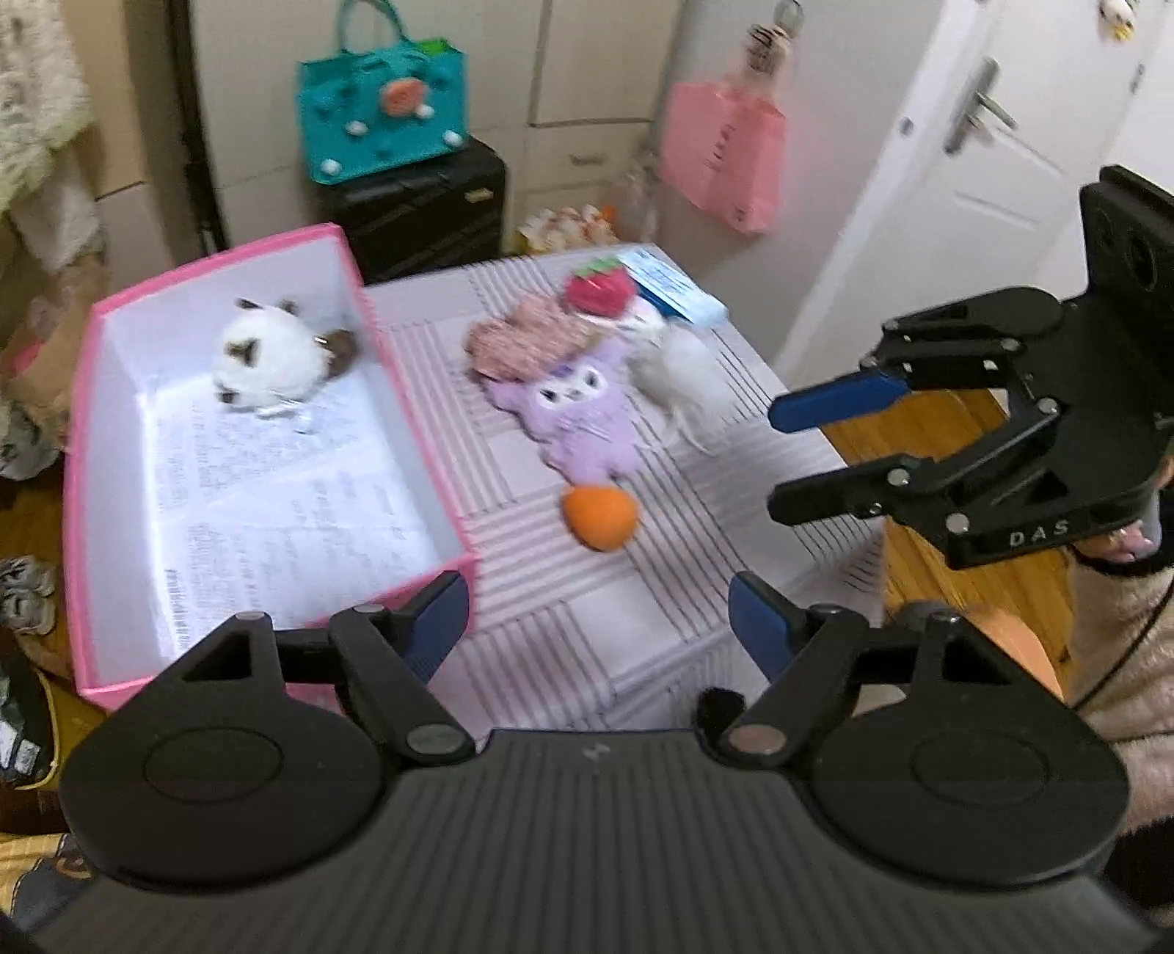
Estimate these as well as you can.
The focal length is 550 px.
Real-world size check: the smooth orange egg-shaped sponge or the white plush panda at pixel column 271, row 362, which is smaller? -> The smooth orange egg-shaped sponge.
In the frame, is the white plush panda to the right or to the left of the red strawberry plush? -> Left.
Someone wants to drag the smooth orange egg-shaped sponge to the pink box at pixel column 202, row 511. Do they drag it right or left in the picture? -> Left.
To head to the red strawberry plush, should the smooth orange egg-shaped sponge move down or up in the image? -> Up.
